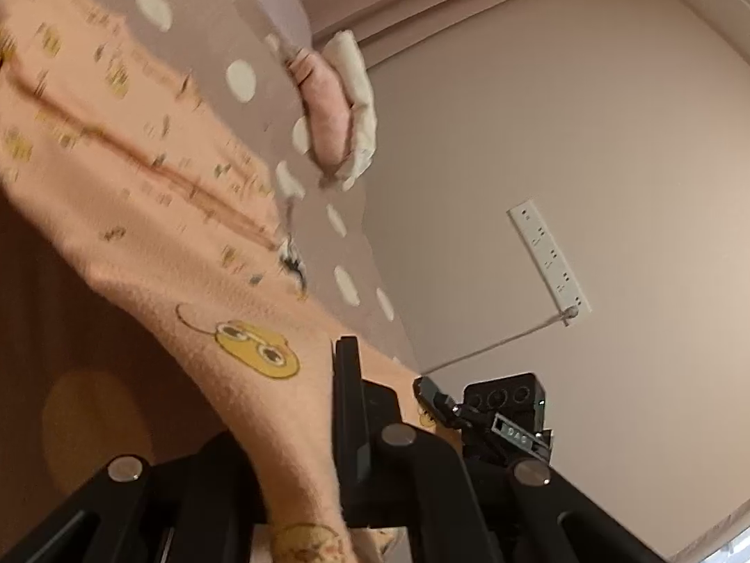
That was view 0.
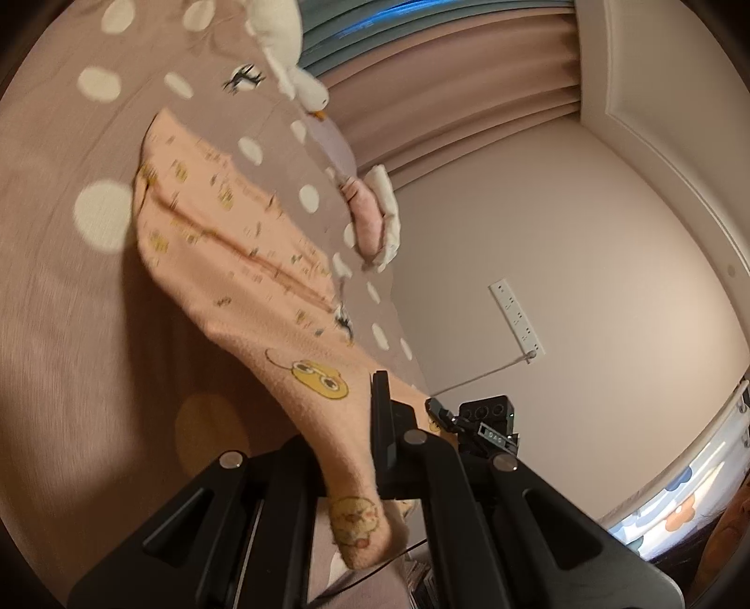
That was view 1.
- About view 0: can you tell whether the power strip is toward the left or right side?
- Right.
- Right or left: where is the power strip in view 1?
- Right.
